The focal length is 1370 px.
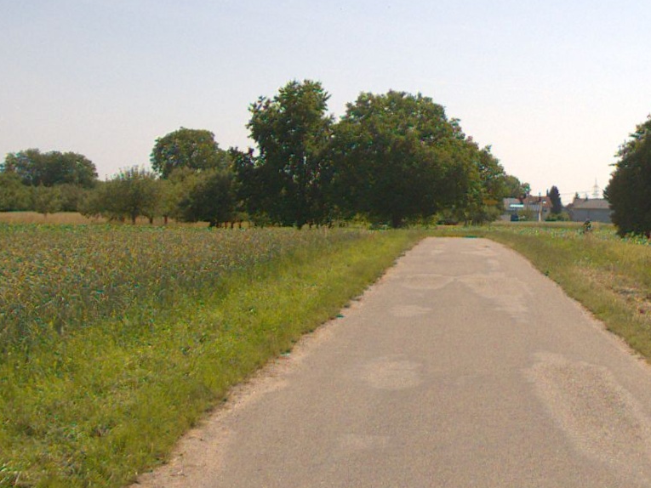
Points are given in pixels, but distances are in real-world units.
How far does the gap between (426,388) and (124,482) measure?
4623 millimetres

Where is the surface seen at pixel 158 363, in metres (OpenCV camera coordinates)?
(-1.49, 1.03, 12.65)

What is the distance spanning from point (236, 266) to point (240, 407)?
11845 mm

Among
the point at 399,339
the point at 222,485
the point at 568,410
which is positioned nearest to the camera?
the point at 222,485

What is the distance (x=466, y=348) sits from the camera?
14911 mm

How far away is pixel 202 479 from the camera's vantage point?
26.9 feet

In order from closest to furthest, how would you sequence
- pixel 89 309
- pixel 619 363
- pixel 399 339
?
pixel 619 363, pixel 89 309, pixel 399 339

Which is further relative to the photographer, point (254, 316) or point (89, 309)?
point (254, 316)

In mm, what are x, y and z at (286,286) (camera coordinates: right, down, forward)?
(-634, 650, 22701)

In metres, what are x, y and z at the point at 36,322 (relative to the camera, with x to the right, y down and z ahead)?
(-2.44, 0.64, 12.04)

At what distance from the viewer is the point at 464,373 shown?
12.6 m

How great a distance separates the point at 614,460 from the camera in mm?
8487

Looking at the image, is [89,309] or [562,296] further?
[562,296]

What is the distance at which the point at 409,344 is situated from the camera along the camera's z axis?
15.5 metres

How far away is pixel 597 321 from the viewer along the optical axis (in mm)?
19188

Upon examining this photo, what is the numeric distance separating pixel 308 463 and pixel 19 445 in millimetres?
1779

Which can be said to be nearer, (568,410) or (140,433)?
(140,433)

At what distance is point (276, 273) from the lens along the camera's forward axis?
83.1 feet

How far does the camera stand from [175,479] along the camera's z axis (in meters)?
8.12

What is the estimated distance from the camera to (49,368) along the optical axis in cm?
1114

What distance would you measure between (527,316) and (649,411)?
28.7 feet

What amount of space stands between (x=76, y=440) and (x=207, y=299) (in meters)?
9.69

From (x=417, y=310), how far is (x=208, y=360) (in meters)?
8.05
